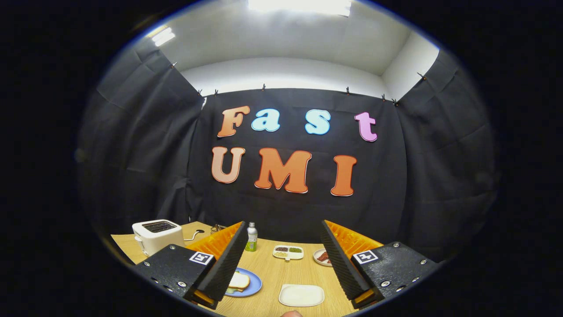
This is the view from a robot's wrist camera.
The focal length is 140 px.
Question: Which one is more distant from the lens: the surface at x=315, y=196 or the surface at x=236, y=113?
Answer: The farther one is the surface at x=236, y=113.

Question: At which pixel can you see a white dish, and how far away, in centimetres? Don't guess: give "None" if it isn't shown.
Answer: x=287, y=252, 61.0 cm

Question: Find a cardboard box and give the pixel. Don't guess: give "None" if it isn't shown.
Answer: None

